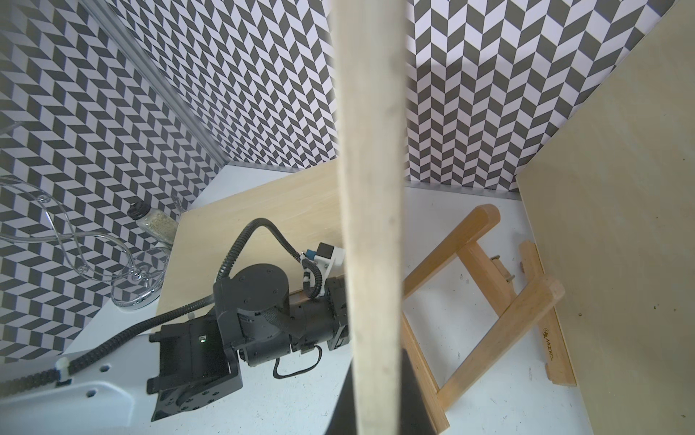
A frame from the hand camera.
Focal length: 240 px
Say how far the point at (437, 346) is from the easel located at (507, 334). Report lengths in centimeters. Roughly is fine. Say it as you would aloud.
Twenty centimetres
